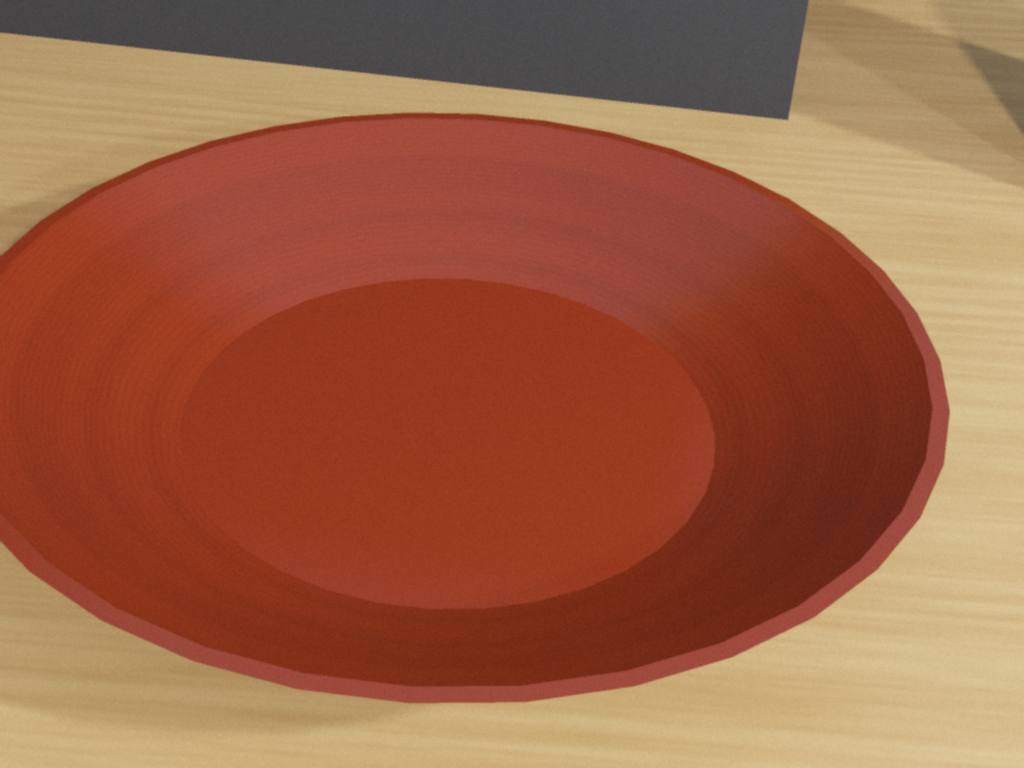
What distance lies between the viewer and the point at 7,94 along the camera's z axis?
396 mm

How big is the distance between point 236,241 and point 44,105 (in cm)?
10.5

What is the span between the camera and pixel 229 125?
38.8 cm

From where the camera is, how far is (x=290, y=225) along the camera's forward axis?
326mm

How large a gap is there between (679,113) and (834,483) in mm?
173

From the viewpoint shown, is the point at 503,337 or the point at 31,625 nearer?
the point at 31,625

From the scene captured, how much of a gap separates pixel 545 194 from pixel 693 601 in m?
0.126

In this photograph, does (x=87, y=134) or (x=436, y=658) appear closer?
(x=436, y=658)

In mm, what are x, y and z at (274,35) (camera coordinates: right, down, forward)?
(-65, -95, 414)

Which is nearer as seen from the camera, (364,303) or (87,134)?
(364,303)

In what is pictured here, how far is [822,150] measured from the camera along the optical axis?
0.393m

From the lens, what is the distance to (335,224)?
0.329 metres

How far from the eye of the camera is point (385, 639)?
23.1 centimetres

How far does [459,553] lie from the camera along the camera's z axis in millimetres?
257

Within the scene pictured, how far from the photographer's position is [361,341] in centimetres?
30.6

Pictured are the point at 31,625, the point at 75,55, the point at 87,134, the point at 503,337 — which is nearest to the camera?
the point at 31,625

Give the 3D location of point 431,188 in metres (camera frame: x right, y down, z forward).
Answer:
(-0.018, -0.043, 0.337)

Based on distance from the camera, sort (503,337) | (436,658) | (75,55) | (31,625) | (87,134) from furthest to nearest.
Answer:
1. (75,55)
2. (87,134)
3. (503,337)
4. (31,625)
5. (436,658)

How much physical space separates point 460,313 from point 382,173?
0.042 meters

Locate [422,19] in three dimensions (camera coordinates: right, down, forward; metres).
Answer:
(-0.024, -0.097, 0.405)

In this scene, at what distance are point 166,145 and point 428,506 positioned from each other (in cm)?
15.5

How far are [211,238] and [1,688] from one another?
115 millimetres

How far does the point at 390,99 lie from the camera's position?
0.405 m
